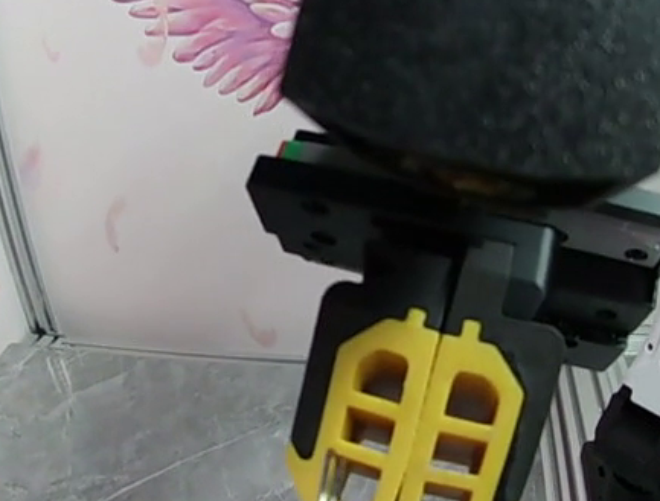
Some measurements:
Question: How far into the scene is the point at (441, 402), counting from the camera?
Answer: Approximately 0.128 meters

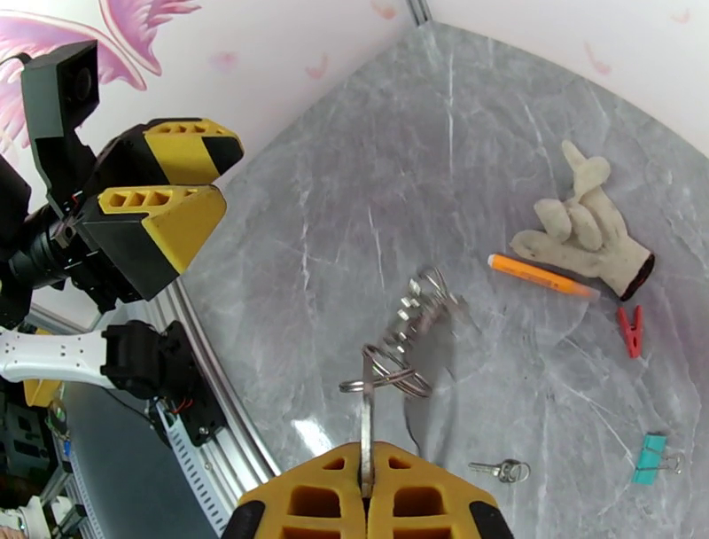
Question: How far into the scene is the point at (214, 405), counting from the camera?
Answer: Approximately 0.444 meters

